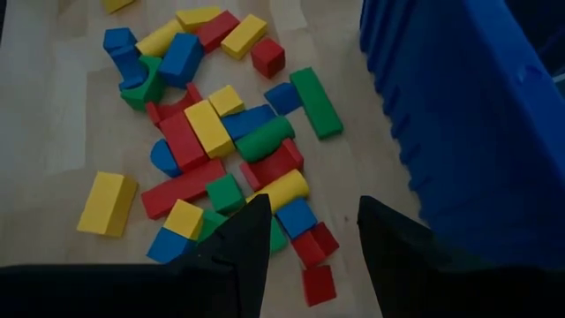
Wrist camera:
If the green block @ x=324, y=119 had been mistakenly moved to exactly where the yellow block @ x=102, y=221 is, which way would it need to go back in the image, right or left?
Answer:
right
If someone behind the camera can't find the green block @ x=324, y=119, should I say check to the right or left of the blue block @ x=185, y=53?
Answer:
right
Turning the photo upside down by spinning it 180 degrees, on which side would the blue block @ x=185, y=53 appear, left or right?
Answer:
right
